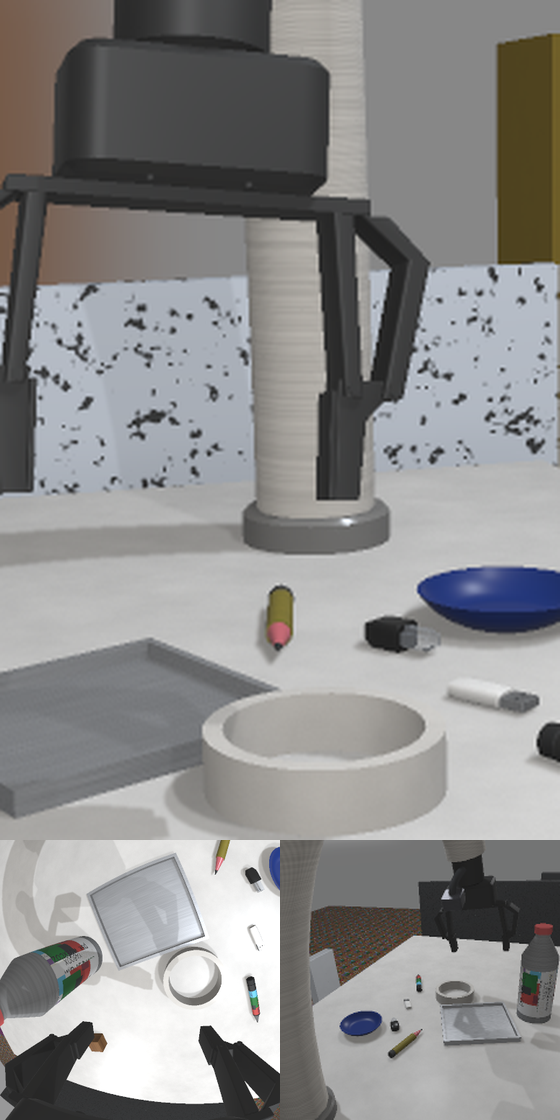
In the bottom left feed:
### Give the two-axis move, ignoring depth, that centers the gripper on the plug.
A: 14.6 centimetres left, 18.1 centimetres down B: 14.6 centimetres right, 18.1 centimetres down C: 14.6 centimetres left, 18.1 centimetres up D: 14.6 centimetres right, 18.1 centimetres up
D: 14.6 centimetres right, 18.1 centimetres up

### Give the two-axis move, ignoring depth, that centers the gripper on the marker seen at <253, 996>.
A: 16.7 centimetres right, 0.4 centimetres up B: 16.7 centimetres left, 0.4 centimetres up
A: 16.7 centimetres right, 0.4 centimetres up

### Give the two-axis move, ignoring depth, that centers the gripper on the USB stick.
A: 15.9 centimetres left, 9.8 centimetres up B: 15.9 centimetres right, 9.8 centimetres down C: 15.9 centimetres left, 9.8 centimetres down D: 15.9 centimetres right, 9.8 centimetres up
D: 15.9 centimetres right, 9.8 centimetres up

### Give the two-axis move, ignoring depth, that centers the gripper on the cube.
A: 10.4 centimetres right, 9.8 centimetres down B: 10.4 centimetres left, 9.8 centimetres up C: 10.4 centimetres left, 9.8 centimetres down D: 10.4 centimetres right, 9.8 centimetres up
C: 10.4 centimetres left, 9.8 centimetres down

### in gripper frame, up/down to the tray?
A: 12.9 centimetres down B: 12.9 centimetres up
B: 12.9 centimetres up

